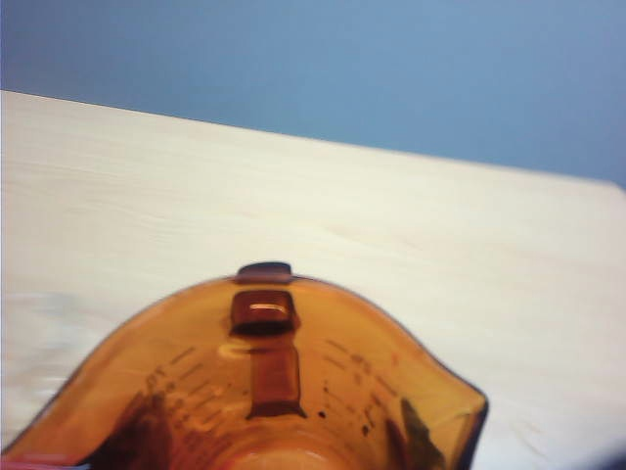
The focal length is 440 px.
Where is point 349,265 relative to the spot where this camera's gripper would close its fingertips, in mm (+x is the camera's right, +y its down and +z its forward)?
(38, -7, 317)

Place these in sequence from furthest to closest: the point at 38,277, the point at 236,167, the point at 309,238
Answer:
the point at 236,167 → the point at 309,238 → the point at 38,277

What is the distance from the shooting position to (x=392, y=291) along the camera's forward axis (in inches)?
15.41

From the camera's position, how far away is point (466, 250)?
1.468ft

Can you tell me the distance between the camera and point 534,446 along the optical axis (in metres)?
0.288

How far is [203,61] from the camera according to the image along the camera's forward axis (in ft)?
1.829

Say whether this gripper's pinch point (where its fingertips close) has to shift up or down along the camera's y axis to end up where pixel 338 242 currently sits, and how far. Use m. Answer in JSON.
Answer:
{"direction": "up", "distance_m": 0.029}

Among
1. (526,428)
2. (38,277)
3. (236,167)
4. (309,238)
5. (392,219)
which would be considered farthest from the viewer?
(236,167)

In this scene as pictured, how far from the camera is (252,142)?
0.587m

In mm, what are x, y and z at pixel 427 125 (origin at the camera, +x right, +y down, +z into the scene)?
(137, -135, 558)

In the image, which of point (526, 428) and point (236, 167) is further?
point (236, 167)

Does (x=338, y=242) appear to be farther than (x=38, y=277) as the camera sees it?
Yes

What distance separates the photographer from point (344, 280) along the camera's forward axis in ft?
1.298

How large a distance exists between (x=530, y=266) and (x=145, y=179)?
412mm

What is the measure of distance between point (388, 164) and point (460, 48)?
15.5cm

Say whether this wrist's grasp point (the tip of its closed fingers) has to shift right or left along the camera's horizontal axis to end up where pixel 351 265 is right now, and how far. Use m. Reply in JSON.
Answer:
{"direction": "right", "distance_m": 0.040}

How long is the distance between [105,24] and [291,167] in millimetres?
291

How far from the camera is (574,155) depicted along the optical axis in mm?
551

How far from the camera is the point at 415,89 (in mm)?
531

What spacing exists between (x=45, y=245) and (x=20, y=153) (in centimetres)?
18.3

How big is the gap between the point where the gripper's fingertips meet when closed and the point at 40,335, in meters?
0.296

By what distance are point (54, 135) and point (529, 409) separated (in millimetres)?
580

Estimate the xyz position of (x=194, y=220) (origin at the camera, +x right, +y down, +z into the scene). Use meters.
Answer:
(-0.124, -0.013, 0.444)

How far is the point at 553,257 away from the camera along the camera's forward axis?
451 mm

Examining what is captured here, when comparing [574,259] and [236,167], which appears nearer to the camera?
[574,259]

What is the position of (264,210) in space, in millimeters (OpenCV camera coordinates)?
(-57, -25, 469)

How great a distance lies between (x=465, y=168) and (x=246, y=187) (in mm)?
285
